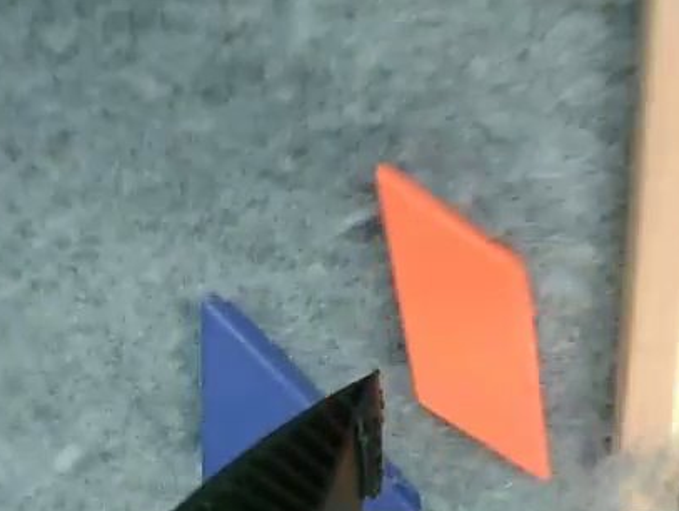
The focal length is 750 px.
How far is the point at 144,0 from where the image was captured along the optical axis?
0.141 metres

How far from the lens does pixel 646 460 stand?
0.482 ft

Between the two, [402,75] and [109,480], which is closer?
[402,75]

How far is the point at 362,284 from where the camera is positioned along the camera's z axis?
0.152m

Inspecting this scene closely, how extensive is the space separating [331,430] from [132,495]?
0.258 ft

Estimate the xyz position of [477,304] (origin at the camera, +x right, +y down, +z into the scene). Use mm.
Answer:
(26, 9, 140)

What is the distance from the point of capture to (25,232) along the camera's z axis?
0.157m

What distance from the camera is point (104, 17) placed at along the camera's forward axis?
14.3cm

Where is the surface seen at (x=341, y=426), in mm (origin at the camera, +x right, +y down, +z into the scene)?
(0, 27, 116)

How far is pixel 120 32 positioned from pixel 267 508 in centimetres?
9.1

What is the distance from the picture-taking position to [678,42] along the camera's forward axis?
124 mm

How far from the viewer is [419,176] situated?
0.144 m

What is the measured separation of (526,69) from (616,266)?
0.042 m

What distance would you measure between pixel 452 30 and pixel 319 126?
0.030 m

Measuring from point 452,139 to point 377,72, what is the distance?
1.8 cm

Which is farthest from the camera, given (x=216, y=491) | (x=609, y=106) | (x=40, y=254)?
(x=40, y=254)

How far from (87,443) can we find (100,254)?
44mm

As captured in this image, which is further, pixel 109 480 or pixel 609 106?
pixel 109 480

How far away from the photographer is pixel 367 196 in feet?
0.480

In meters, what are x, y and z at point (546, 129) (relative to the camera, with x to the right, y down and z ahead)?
(0.038, -0.023, 0.138)

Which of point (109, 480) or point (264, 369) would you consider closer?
point (264, 369)

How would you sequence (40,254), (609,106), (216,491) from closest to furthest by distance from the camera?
(216,491) < (609,106) < (40,254)

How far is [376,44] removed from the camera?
0.138 meters
